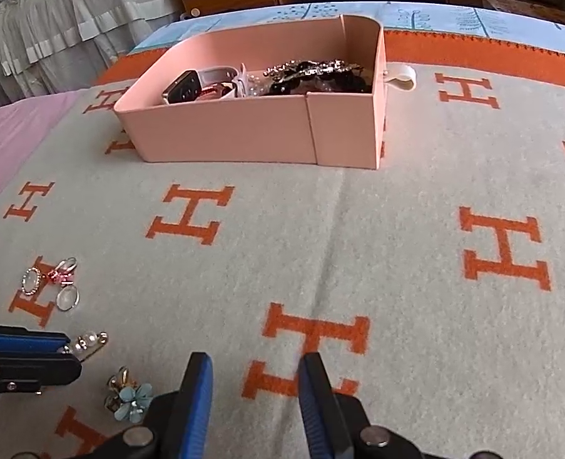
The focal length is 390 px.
Relative to the camera, the surface at column 16, row 255 sits at a depth of 23.4 centimetres.
Of the surface at column 410, row 262 and the surface at column 282, row 381, the more distant from the viewpoint is the surface at column 410, row 262.
Measured point to point, the surface at column 402, row 123 and the surface at column 282, row 381 are 17.9 centimetres apart.
Measured point to point, the surface at column 7, row 249 and the surface at column 16, row 255 are 1.7 centimetres apart.
Measured from the camera, the surface at column 7, row 249 is 24.1 centimetres away.
